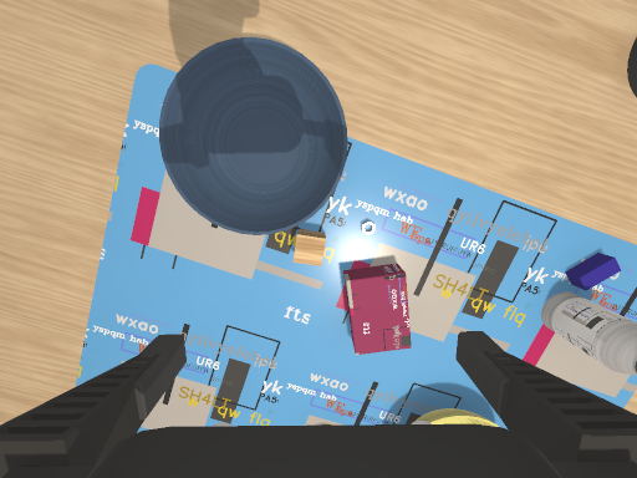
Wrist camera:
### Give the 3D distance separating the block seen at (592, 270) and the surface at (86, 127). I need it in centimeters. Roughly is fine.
53 cm

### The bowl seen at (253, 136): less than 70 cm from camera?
yep

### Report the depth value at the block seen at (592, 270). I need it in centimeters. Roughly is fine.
30 cm

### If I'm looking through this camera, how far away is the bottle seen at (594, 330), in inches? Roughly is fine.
11 in

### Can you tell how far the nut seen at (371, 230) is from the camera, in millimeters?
300 mm

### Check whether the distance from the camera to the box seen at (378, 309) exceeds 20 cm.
yep

